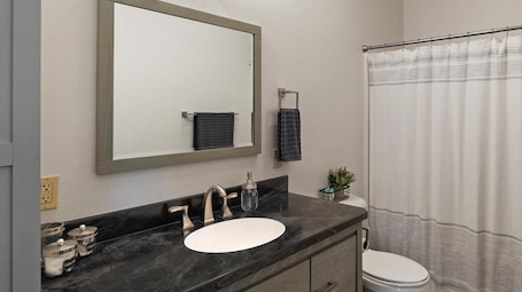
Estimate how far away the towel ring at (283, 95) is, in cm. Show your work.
Opposite edges: (277, 98), (299, 98)
True size ≈ 12.9 cm
Size in pixels = 299 − 277 = 22 px
Focal length ≈ 340 px
Distance from the camera = focal length × true size / size in pixels = 340 × 12.9 / 22 = 199.4 cm
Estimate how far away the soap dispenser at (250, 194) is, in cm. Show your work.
Opposite edges: (249, 171), (249, 212)
True size ≈ 20.0 cm
Size in pixels = 212 − 171 = 41 px
Distance from the camera = focal length × true size / size in pixels = 340 × 20.0 / 41 = 165.9 cm
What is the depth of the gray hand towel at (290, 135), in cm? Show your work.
Opposite edges: (289, 108), (289, 162)
True size ≈ 31.4 cm
Size in pixels = 162 − 108 = 54 px
Distance from the camera = focal length × true size / size in pixels = 340 × 31.4 / 54 = 197.7 cm
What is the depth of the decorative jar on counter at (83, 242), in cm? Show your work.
Opposite edges: (82, 224), (82, 257)
True size ≈ 11.3 cm
Size in pixels = 257 − 224 = 33 px
Distance from the camera = focal length × true size / size in pixels = 340 × 11.3 / 33 = 116.4 cm
